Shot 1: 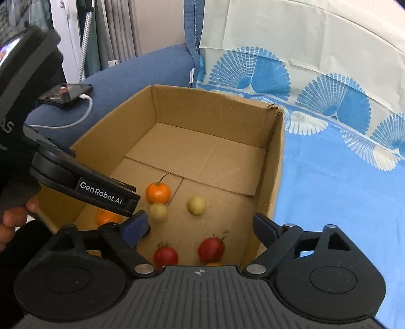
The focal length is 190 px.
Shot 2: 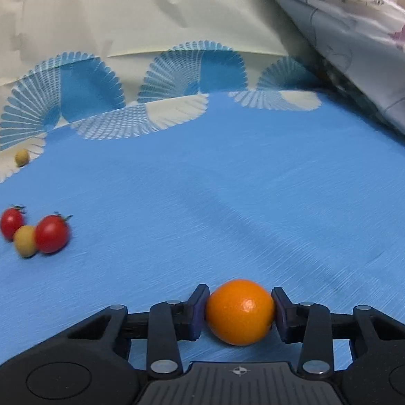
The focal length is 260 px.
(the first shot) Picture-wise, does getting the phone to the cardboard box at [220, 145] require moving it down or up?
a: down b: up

a

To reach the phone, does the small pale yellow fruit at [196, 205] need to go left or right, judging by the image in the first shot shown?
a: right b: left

b

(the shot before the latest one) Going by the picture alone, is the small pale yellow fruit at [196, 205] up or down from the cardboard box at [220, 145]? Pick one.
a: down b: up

a

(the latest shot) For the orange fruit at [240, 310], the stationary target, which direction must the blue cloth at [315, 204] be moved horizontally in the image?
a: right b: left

b

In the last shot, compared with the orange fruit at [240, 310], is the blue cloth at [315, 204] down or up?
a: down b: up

b

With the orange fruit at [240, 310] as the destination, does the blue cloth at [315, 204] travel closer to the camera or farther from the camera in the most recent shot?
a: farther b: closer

b

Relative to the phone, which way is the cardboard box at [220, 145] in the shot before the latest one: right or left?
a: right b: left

a

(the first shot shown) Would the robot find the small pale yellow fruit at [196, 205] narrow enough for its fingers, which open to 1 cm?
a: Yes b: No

b

